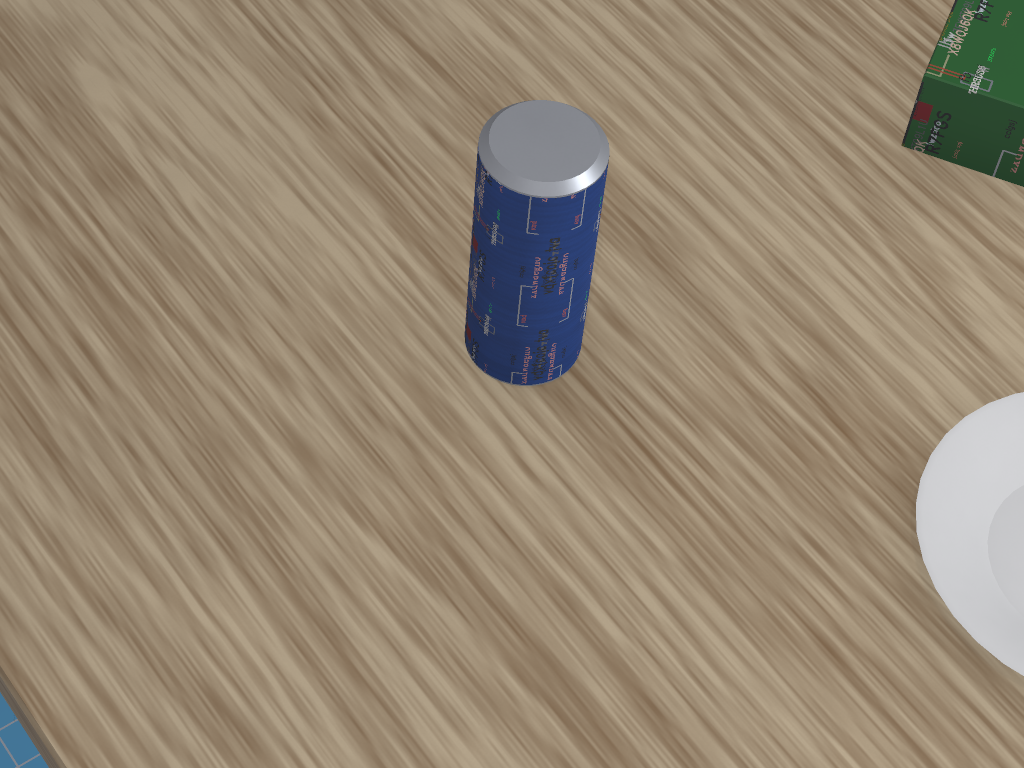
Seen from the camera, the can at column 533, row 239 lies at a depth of 79.9 centimetres.
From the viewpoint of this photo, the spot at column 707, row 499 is 85.4 centimetres away.
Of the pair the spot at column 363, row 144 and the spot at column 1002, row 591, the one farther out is the spot at column 363, row 144.
